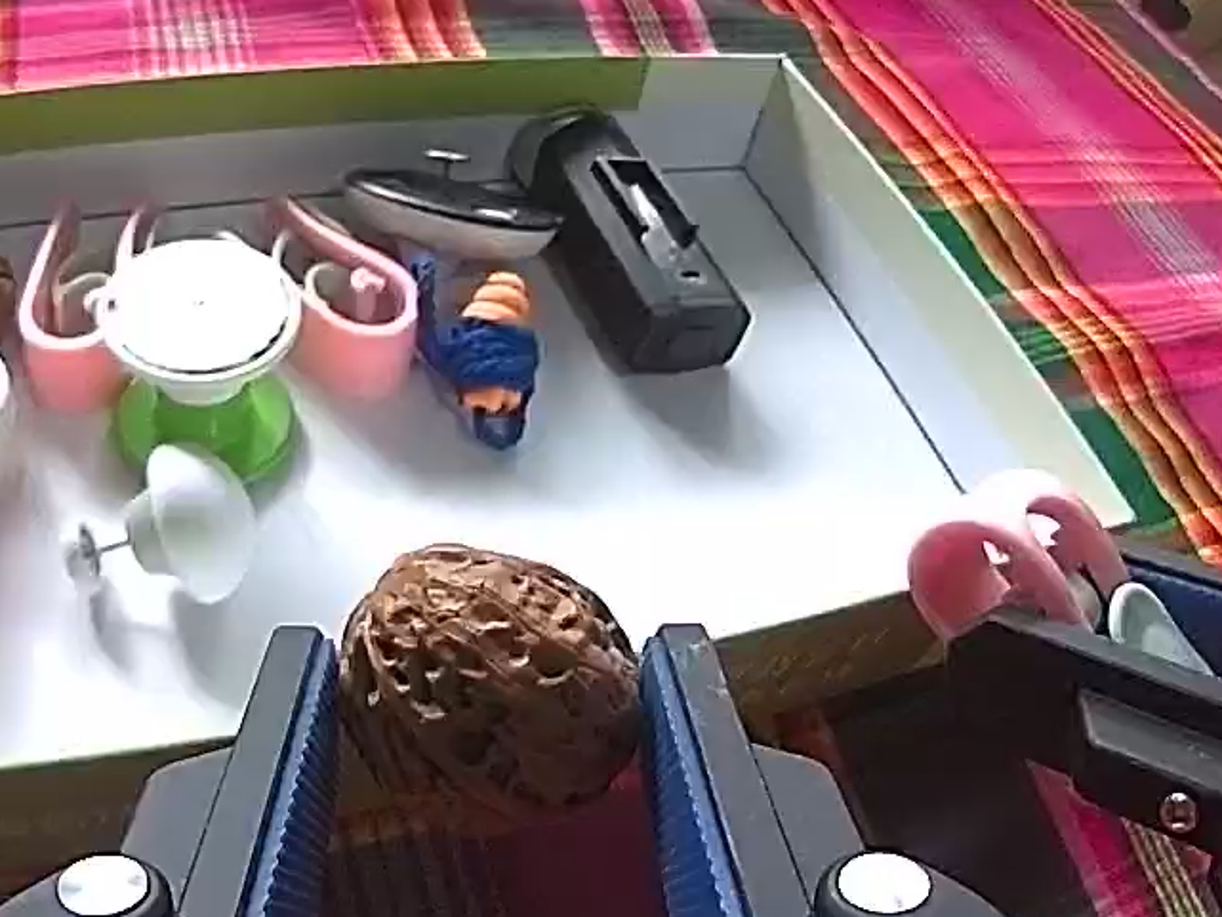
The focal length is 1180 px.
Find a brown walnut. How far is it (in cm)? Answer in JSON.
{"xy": [487, 668], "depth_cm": 10.7}
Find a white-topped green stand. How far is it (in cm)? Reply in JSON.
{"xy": [203, 365], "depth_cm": 18.3}
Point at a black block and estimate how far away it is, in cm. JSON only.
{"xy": [641, 250], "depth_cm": 23.9}
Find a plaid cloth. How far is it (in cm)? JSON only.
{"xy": [1152, 208], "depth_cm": 33.5}
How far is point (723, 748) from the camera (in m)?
0.096
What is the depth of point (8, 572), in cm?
18.6
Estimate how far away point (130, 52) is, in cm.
29.8
